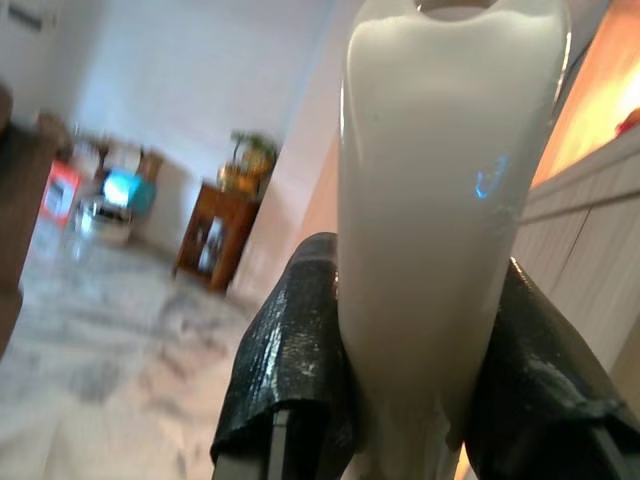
Question: From the camera, how far is the spot at pixel column 441, row 426? No need to be exact. Spell it out.
Answer: Six centimetres.

Question: From the camera, how far is the spot at pixel column 394, row 433? No need to be exact. Spell it out.
Answer: Six centimetres.

Question: From the camera, how far is the spot at pixel column 363, row 334? No need to be exact. Spell it out.
Answer: Six centimetres.

Question: From the camera, how far is the spot at pixel column 359, row 346? No need to be exact. Spell it out.
Answer: Six centimetres.

Question: From the camera, how far is the spot at pixel column 378, row 372? No need to be exact. Spell it out.
Answer: Six centimetres.

Question: From the camera, how far is the spot at pixel column 398, row 461? No need to be exact. Spell it out.
Answer: Six centimetres.

Question: Compute the depth of the spot at pixel column 367, row 411 in camera coordinates. No need to be exact. Spell it out.
Answer: Six centimetres.

